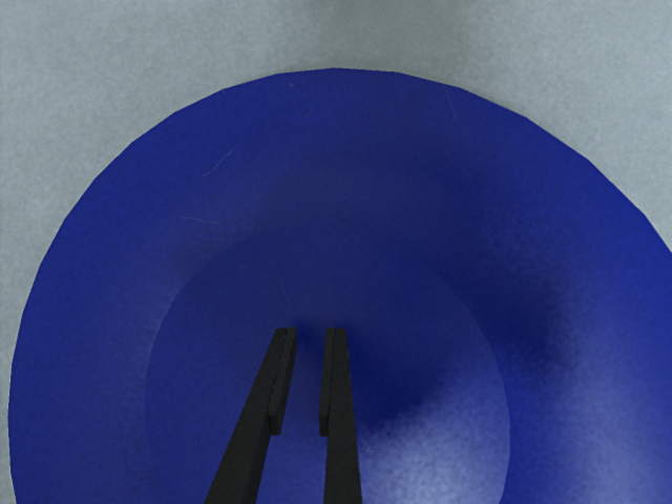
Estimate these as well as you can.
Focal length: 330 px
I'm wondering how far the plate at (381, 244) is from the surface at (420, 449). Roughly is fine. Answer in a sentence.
It comes to 55 millimeters.
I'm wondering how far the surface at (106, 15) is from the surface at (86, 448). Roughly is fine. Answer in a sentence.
It comes to 149 millimeters.
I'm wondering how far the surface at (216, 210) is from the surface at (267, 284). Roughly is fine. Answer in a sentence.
It comes to 26 millimeters.
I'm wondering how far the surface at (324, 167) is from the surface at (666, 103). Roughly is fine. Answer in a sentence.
It comes to 87 millimeters.
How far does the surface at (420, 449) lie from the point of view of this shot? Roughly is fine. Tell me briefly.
Close to 88 millimeters.
